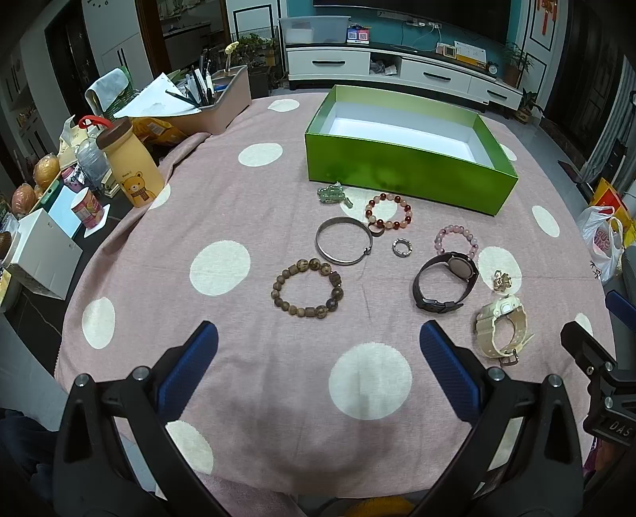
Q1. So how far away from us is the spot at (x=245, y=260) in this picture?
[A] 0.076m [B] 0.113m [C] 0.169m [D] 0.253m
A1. D

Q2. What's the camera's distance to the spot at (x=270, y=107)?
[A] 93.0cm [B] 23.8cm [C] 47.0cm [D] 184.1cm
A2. C

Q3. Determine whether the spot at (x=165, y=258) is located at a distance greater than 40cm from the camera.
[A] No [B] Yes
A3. A

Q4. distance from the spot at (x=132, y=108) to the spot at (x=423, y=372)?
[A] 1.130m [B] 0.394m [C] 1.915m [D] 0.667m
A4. D

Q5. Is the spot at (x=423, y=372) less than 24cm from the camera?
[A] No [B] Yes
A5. B

